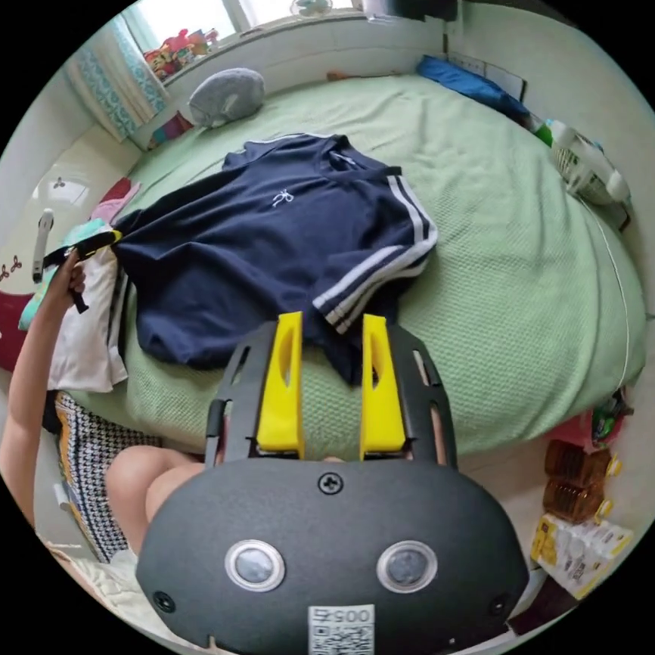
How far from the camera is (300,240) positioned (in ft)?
0.929

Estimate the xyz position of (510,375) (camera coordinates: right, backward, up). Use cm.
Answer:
(21.6, -18.9, -5.9)

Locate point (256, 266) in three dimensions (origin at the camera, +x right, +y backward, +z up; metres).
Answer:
(-0.105, -0.290, 0.088)

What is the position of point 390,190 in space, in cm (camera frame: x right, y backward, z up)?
(9.0, -25.9, 19.8)

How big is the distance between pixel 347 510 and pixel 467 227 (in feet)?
1.127

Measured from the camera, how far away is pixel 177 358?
0.278m

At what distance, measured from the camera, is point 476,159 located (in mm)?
280

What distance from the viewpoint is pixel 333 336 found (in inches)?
9.28

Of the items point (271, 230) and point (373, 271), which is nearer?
point (373, 271)

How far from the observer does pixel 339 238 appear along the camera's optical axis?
0.272 metres

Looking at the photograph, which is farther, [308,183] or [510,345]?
[308,183]

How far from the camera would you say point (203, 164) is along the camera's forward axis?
1.674 ft

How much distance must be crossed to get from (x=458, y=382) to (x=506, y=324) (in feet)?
0.328

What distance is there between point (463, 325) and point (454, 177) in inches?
10.95

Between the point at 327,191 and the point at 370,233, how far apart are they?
0.120 meters

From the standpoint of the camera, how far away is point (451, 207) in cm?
25.7

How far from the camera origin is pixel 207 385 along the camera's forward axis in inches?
10.61

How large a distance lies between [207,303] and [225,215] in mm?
174

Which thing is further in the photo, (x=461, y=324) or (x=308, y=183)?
(x=308, y=183)

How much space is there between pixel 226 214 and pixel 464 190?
0.423m

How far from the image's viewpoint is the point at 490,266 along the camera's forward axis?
22.7cm
